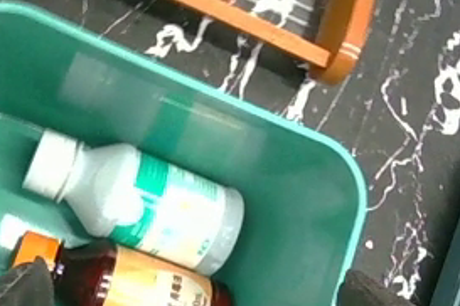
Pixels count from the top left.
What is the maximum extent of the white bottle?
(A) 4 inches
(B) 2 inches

A

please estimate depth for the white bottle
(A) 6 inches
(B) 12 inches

B

